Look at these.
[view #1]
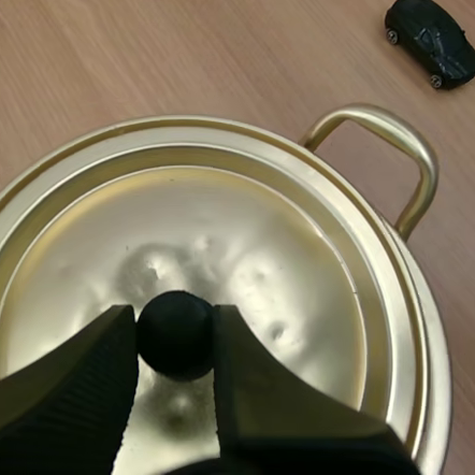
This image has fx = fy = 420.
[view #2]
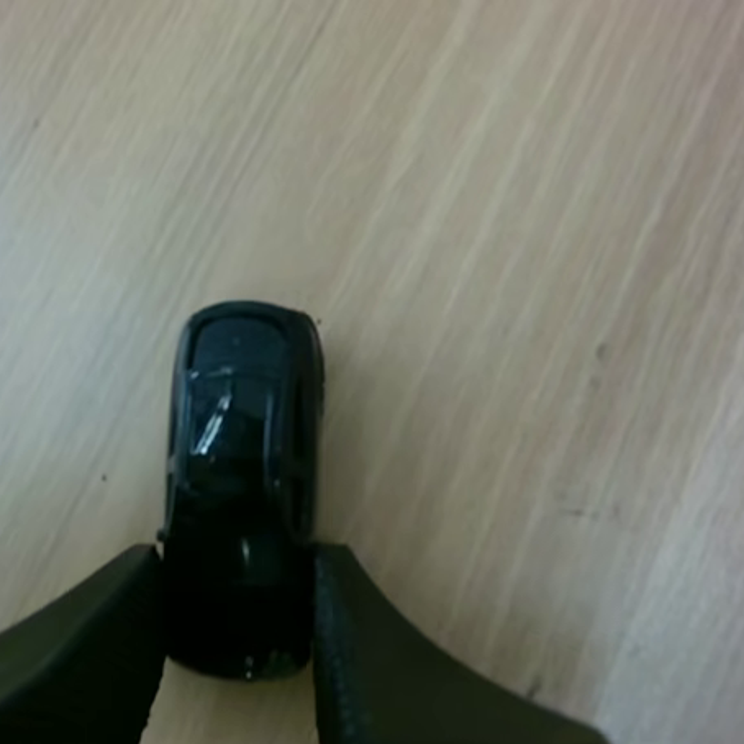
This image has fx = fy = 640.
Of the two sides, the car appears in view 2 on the left.
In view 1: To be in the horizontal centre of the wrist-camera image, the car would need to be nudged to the left.
